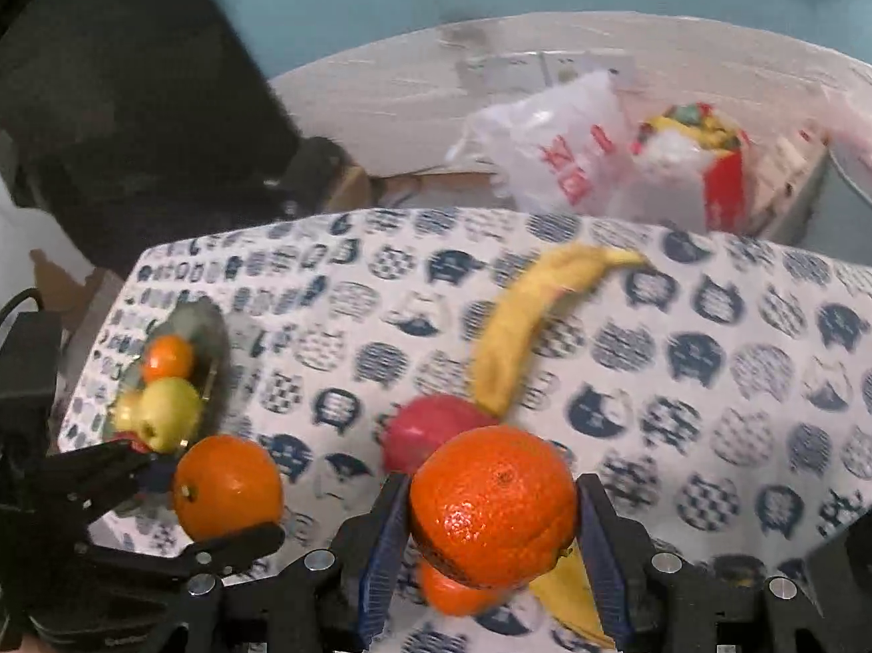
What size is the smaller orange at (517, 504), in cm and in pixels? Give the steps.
Physical size ≈ 4.6 cm
Edge pixels: (410, 523), (576, 494)
Apparent size = √((576 - 410)² + (523 - 494)²) = 169 px
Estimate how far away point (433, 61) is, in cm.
62.9
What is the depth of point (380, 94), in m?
0.726
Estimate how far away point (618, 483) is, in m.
0.236
